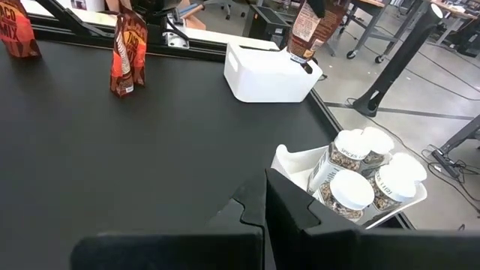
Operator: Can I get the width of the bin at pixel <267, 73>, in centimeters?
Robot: 20.4
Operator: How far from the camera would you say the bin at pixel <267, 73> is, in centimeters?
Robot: 48.2
